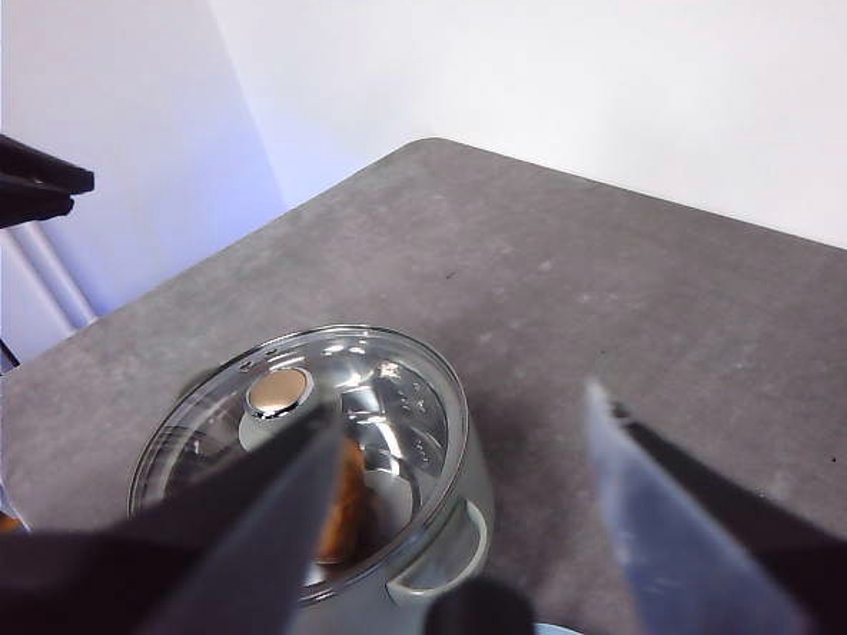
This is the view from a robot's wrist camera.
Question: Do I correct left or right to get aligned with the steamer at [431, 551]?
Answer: left

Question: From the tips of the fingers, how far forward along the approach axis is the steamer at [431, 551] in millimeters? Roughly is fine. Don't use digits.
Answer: one hundred ninety-nine millimetres

